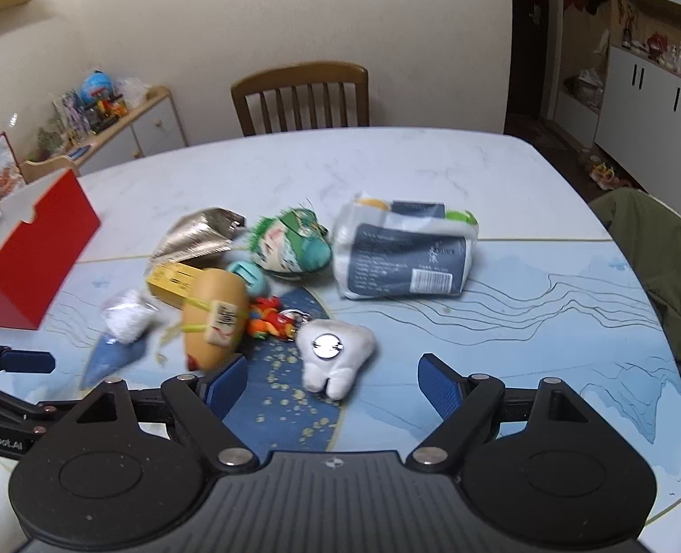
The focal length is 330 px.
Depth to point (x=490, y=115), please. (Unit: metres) 1.08 metres
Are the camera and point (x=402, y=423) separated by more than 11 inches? no
